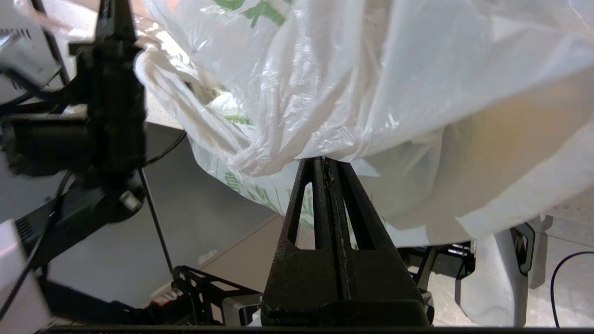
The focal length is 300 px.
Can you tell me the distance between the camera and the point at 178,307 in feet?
2.181

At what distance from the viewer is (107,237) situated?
909 millimetres

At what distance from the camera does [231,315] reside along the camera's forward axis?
591 millimetres

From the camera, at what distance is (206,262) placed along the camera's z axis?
1228 millimetres

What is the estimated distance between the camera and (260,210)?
140.5 cm

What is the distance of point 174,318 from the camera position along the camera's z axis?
25.76 inches

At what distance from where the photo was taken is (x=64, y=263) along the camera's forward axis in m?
0.833
